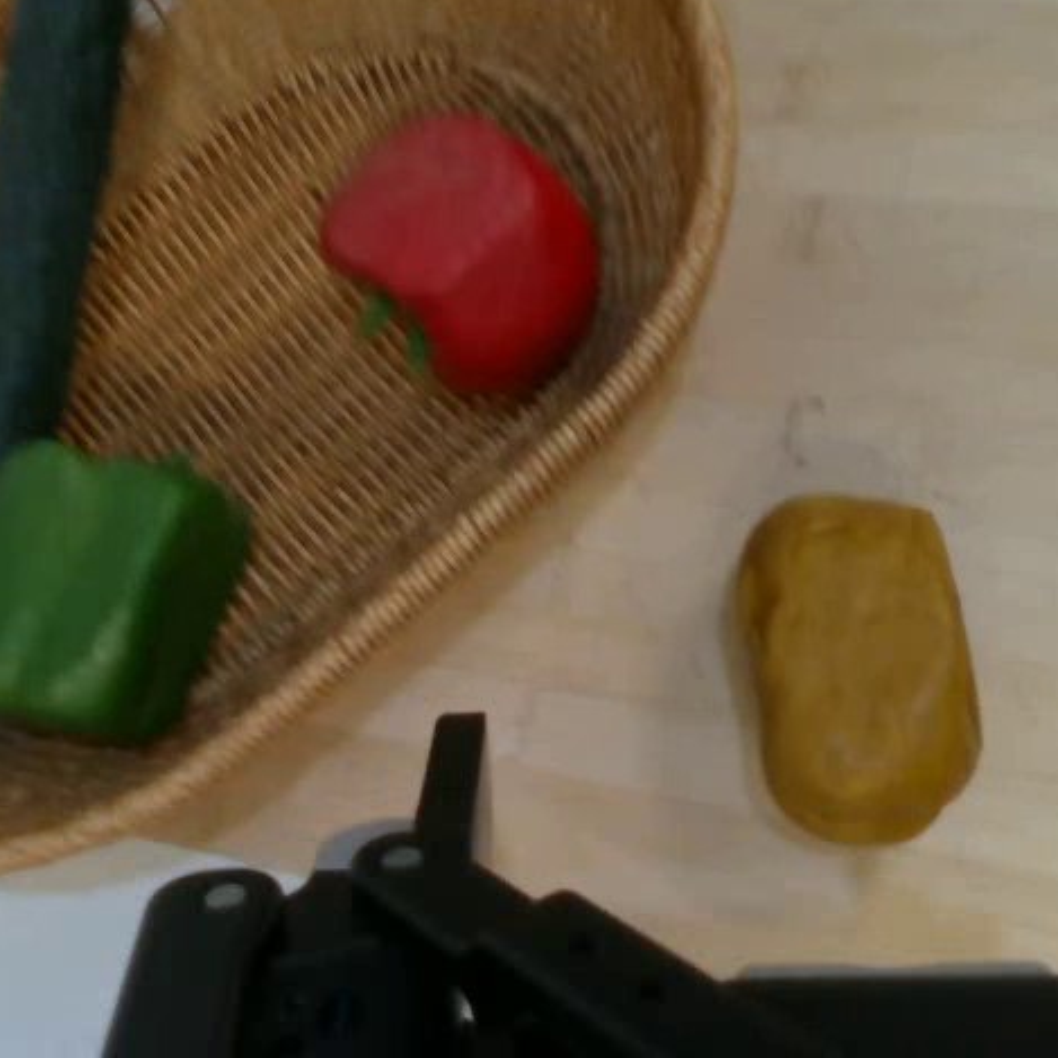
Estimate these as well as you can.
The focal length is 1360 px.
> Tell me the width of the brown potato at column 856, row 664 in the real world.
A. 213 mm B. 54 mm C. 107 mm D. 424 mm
B
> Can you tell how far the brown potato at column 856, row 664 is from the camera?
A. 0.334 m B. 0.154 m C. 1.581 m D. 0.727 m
A
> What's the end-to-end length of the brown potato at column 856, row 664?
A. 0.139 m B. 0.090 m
B
